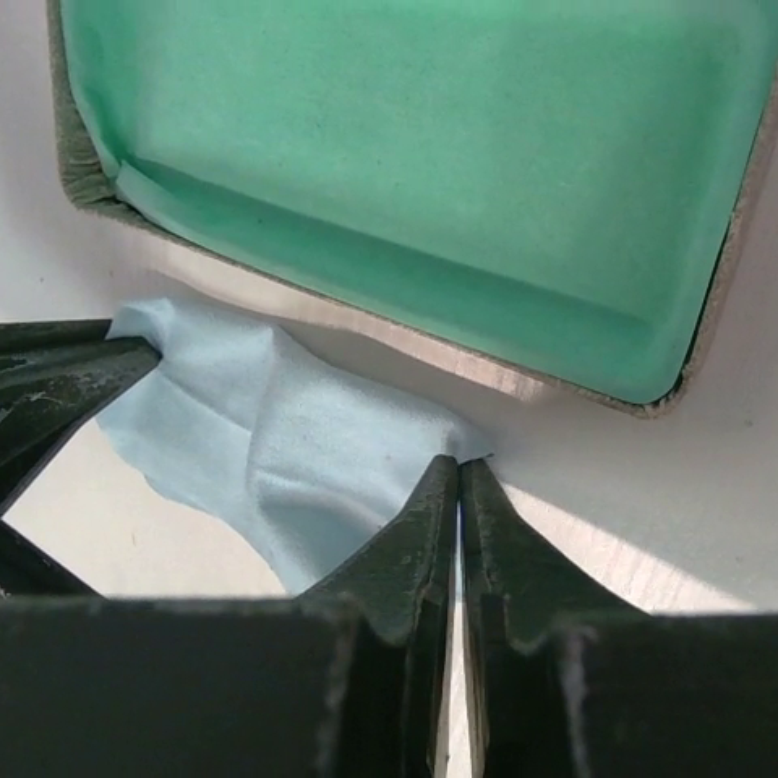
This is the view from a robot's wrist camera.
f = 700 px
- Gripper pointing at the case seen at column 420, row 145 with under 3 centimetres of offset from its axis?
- No.
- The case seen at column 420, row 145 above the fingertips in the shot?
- Yes.
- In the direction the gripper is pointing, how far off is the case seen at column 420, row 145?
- 4.4 centimetres ahead.
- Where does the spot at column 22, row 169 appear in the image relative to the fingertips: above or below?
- The spot at column 22, row 169 appears above the fingertips in the image.
